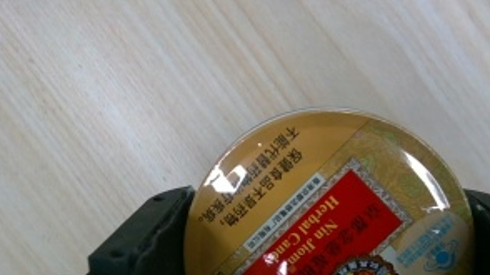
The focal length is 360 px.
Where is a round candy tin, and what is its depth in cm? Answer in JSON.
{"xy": [329, 234], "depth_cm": 7.7}
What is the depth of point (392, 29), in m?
0.135
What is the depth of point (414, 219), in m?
0.077
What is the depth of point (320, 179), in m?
0.077
